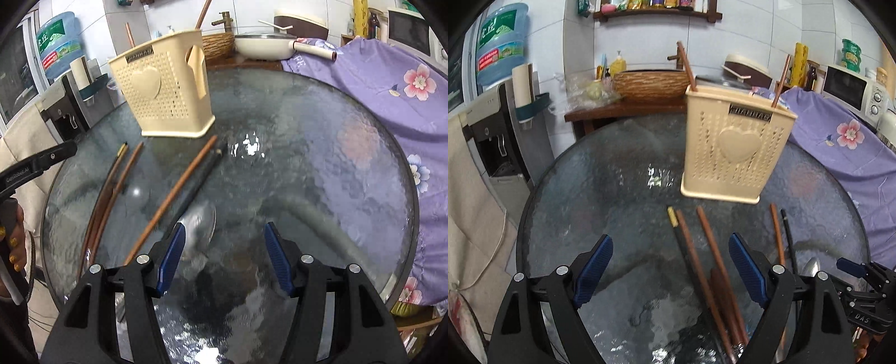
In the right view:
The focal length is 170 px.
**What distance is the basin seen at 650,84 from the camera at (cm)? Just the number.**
60.3

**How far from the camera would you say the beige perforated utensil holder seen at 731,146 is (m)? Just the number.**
0.199

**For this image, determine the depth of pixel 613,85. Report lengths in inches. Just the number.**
28.0

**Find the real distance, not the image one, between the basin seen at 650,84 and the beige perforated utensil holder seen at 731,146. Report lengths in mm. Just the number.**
570

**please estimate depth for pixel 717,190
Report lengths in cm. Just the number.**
25.6

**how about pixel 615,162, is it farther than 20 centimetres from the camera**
Yes

